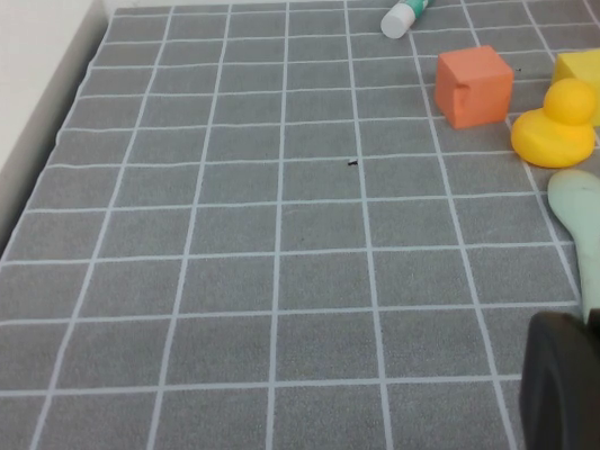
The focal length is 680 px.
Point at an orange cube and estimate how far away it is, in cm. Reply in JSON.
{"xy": [475, 81], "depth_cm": 42.9}
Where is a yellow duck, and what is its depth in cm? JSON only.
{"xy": [553, 135], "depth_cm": 41.1}
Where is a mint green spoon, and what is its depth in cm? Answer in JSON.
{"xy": [582, 203], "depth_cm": 38.5}
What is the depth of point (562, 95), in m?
0.413
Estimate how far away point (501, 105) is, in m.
0.446
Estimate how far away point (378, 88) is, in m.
0.494
